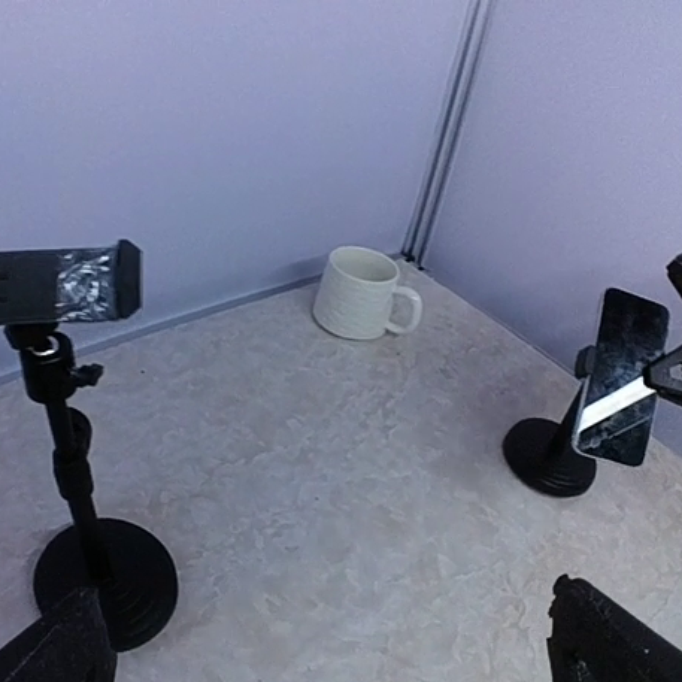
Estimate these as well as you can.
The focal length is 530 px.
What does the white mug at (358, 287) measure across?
5.1 inches

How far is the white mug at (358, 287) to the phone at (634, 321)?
12.4 inches

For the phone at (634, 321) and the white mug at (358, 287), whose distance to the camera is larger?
The white mug

